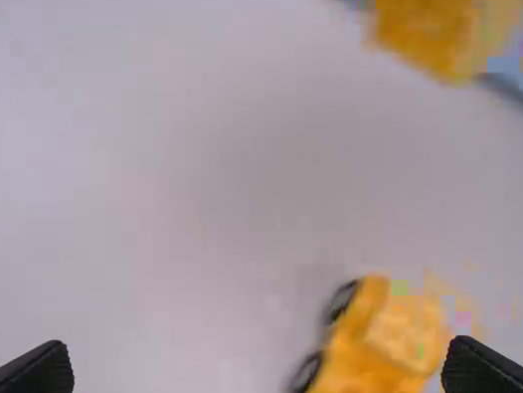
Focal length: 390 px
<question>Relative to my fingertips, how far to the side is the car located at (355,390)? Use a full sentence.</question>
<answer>To line the gripper up with the car located at (355,390), it needs to move 5 centimeters to the right.</answer>
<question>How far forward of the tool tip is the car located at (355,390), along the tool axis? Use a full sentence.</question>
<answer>Looking down the gripper's axis, the fingertips are behind the car located at (355,390) by 6 centimeters.</answer>
